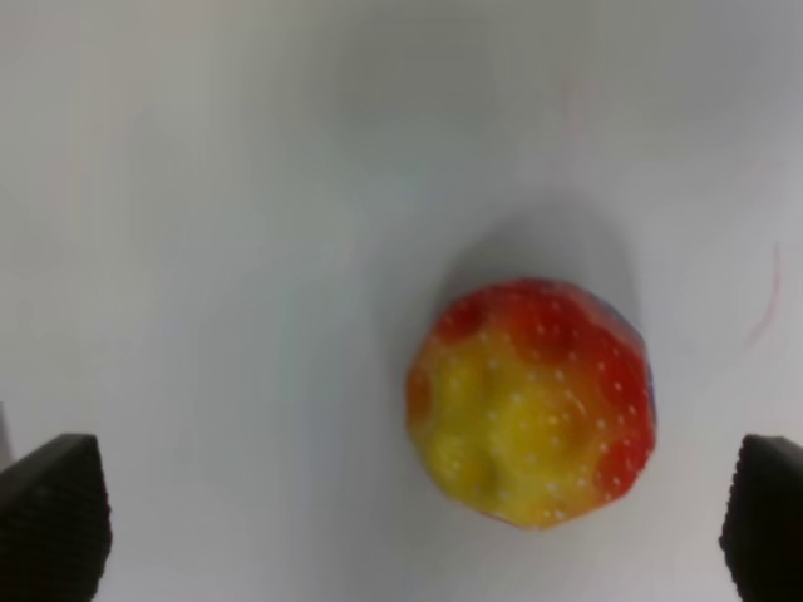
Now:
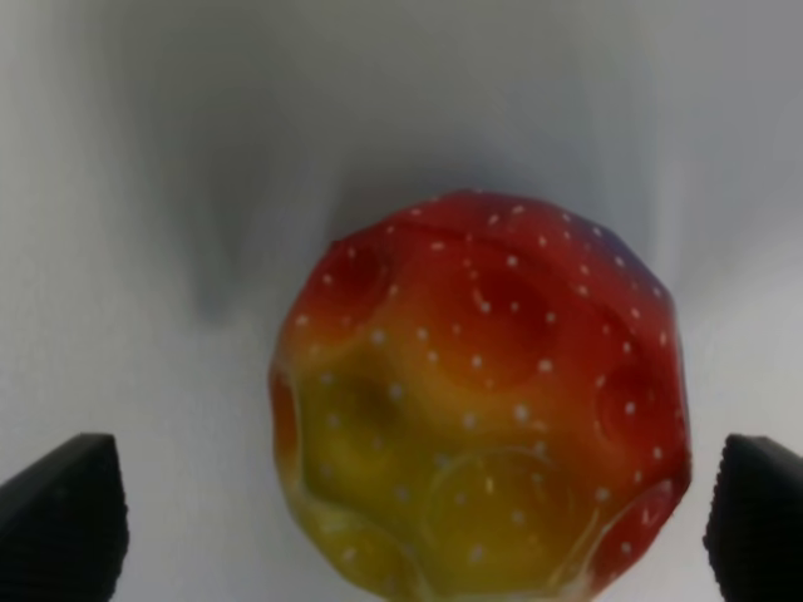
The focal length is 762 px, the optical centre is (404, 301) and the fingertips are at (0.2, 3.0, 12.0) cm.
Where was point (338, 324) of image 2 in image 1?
[457, 337]
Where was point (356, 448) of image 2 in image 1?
[467, 395]
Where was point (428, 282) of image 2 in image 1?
[509, 313]
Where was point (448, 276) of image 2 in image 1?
[520, 310]
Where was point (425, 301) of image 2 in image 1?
[508, 322]
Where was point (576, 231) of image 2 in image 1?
[590, 298]
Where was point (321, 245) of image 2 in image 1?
[435, 306]
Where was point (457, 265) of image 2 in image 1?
[525, 306]
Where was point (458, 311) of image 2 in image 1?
[526, 328]
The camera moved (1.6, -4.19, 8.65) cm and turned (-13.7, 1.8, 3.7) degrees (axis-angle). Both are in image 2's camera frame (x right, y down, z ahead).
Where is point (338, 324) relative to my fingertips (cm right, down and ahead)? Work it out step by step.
Match in image 1: (457, 337)
Lens distortion: small
Without the rotation = (457, 337) rotated by (13.7, -1.8, -3.7) degrees = (430, 150)
Parallax in y = 150 - 324 = -174 px
Pixels from centre = 150 - 301 = -151 px
Depth = (focal length * move down - pixels from centre * move ahead) / parallax = (762 * (-4.19) - (-151) * 8.65) / (-174) = (-3192.78 - (-1306.15)) / (-174) = -1886.63 / (-174) = 10.8 cm
Right of the camera = (x - centre x) * depth / focal length = (338 - 404) * 10.8 / 762 = -0.9 cm
Down from the camera = (y - centre y) * depth / focal length = (324 - 301) * 10.8 / 762 = 0.3 cm
Offset = (right, down, depth) - fingertips = (-0.9, 0.3, 10.8) - (0.2, 3.0, 12.0) = (-1.1, -2.7, -1.2) cm
Would the fingertips close on that exact spot? no
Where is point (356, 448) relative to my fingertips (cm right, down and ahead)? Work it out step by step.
Match in image 1: (467, 395)
Lens distortion: small
Without the rotation = (467, 395) rotated by (13.7, -1.8, -3.7) degrees = (443, 209)
Parallax in y = 209 - 448 = -239 px
Pixels from centre = 209 - 301 = -92 px
Depth = (focal length * move down - pixels from centre * move ahead) / parallax = (762 * (-4.19) - (-92) * 8.65) / (-239) = (-3192.78 - (-795.8)) / (-239) = -2396.98 / (-239) = 10.0 cm
Right of the camera = (x - centre x) * depth / focal length = (356 - 404) * 10.0 / 762 = -0.6 cm
Down from the camera = (y - centre y) * depth / focal length = (448 - 301) * 10.0 / 762 = 1.9 cm
Offset = (right, down, depth) - fingertips = (-0.6, 1.9, 10.0) - (0.2, 3.0, 12.0) = (-0.8, -1.1, -2.0) cm
Would the fingertips close on that exact spot? maybe
